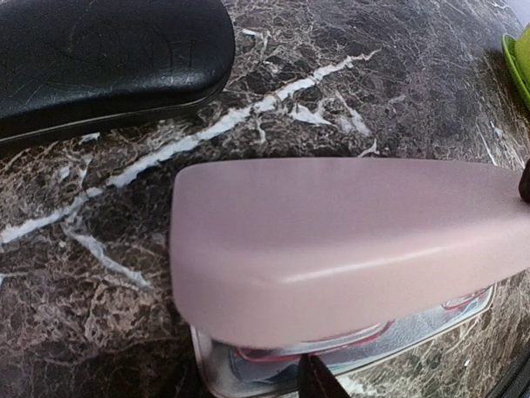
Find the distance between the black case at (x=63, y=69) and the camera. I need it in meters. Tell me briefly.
Roughly 0.076 metres from the viewpoint.
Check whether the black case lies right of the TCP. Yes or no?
No.
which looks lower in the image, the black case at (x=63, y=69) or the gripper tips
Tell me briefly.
The gripper tips are lower in the image.
